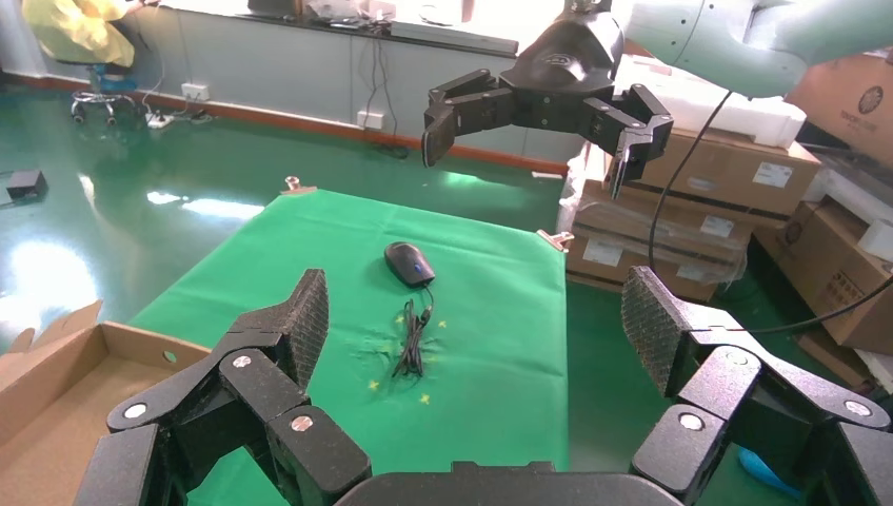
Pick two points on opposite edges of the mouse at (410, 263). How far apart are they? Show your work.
True size ≈ 5.4 cm
Edges: (395, 273), (423, 255)
Size in the image = √((423 − 395)² + (273 − 255)²) = 33 px
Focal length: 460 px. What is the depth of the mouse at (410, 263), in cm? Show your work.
Distance from the camera = focal length × true size ÷ size in the image = 460 × 5.4 ÷ 33 = 75.3 cm
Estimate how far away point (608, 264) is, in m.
1.866
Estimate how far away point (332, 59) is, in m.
2.736
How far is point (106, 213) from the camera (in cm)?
212.7
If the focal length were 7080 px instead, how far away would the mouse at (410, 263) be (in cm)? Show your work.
Distance from the camera = focal length × true size ÷ size in the image = 7080 × 5.4 ÷ 33 = 1158.5 cm
